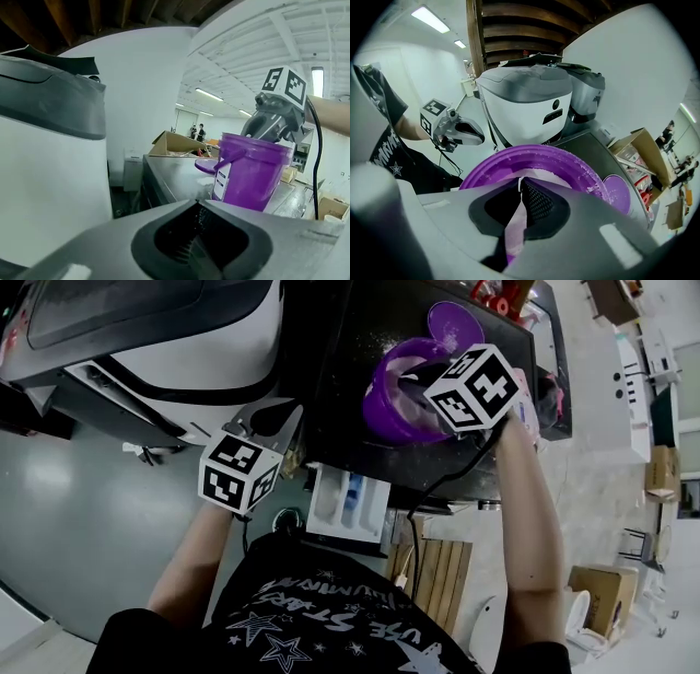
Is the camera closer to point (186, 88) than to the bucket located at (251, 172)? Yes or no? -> no
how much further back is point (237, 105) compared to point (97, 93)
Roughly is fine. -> around 4398 millimetres
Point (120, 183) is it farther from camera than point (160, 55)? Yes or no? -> yes
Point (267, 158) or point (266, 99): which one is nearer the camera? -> point (267, 158)
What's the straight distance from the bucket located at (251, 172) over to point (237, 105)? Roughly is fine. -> around 5417 millimetres
